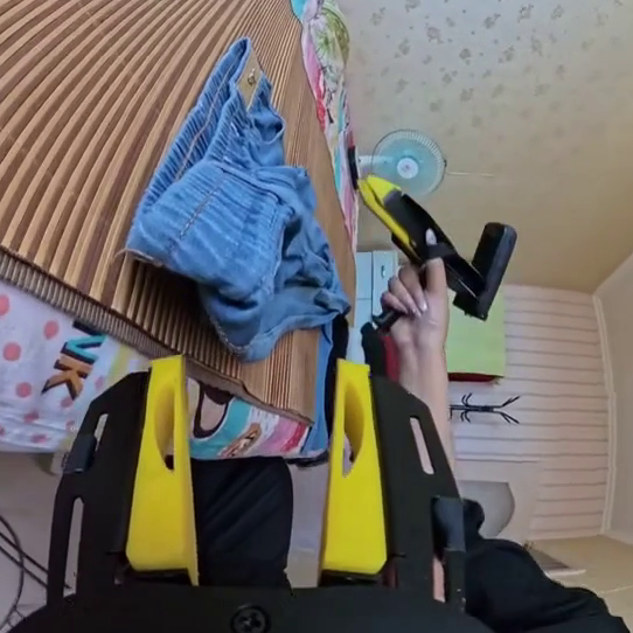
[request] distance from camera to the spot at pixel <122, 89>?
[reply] Around 0.6 feet.
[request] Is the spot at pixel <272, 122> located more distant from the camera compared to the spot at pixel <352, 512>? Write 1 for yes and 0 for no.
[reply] 1
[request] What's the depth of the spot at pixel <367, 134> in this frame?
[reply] Looks like 6.2 feet.
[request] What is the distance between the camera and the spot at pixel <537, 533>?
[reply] I'd estimate 7.4 feet.
